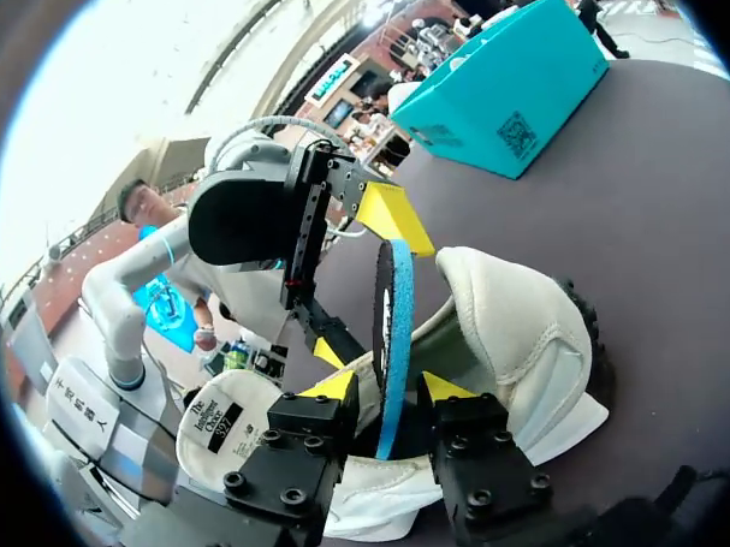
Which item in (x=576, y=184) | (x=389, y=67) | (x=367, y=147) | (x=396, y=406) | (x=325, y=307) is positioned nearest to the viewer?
(x=396, y=406)

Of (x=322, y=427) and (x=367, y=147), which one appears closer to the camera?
(x=322, y=427)

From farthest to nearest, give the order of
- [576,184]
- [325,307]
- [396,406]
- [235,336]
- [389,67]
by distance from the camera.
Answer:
[389,67], [235,336], [325,307], [576,184], [396,406]

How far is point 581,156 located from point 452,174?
0.807ft

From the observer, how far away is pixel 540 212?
0.192 m

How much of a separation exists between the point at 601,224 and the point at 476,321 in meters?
0.166

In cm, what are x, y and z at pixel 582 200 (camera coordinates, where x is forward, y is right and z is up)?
(15.1, 18.5, 6.6)

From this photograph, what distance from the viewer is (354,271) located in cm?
55.8

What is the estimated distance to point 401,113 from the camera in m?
0.384

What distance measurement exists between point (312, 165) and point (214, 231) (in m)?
0.082

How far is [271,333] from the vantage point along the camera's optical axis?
96.4 centimetres

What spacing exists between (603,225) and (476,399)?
0.560 ft

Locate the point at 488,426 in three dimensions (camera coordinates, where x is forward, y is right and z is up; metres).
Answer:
(0.065, 0.039, -0.050)

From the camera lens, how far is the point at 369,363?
129mm

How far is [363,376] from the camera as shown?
0.129 m

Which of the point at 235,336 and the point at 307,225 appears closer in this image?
the point at 307,225

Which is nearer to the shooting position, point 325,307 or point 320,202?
point 320,202

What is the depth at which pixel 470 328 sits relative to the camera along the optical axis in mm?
69

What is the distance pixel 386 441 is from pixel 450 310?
0.220ft

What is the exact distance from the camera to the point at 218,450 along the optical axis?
0.104 meters

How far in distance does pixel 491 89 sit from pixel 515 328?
256mm

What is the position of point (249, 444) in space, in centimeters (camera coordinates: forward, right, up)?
(11.5, -7.2, -10.0)

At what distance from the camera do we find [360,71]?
541.5 cm
